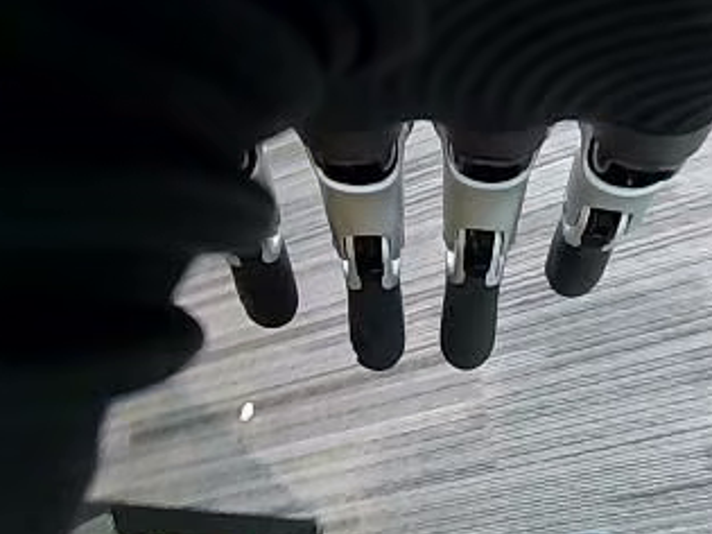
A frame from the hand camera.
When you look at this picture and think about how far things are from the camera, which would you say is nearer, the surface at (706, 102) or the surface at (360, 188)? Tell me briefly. The surface at (706, 102) is the nearer one.
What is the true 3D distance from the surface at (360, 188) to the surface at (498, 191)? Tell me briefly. I get 25 mm.
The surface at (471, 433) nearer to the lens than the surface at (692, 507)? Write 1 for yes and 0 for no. 0
